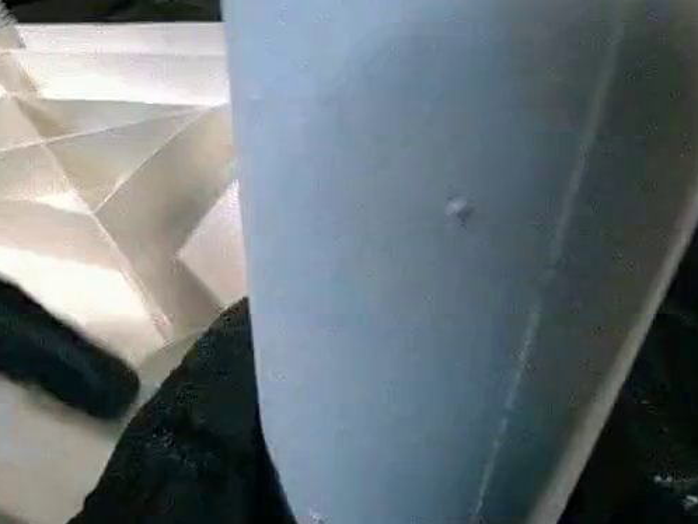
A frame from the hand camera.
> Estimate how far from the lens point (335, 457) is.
around 66 mm
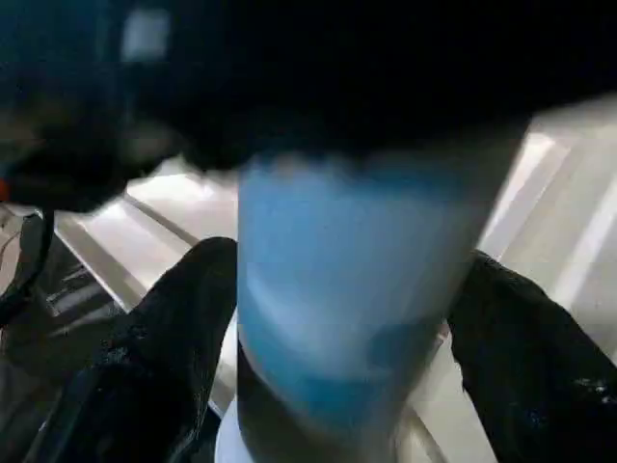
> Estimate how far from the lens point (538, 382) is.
around 62 mm
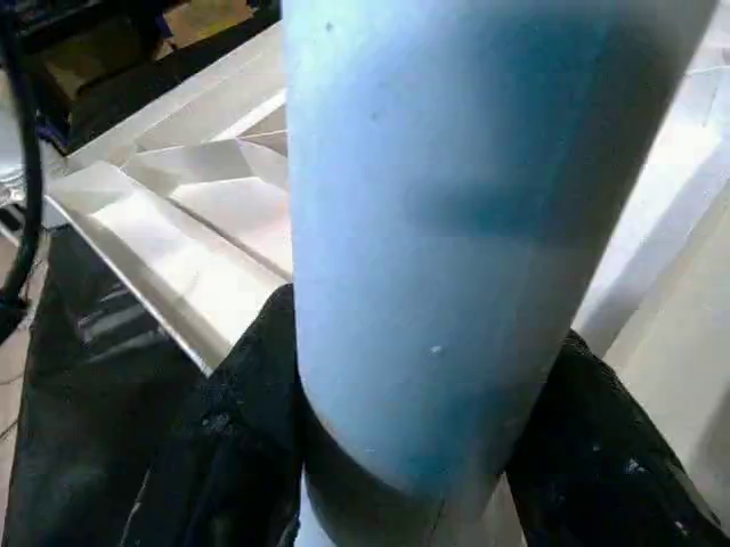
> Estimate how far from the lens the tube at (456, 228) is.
around 51 mm
